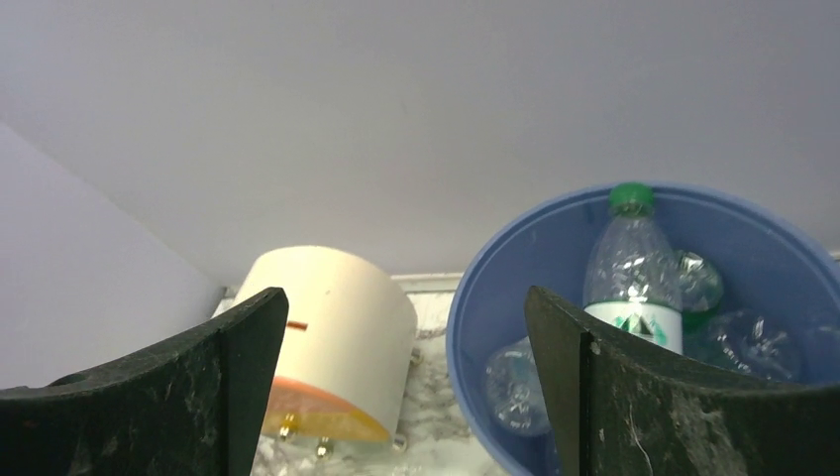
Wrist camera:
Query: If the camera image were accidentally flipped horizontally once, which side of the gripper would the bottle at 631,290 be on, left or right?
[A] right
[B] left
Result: B
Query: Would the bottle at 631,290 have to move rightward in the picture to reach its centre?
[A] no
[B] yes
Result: A
